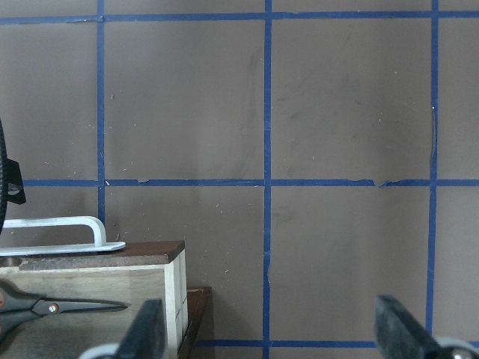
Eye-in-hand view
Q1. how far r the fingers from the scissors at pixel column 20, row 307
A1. ~0.294 m

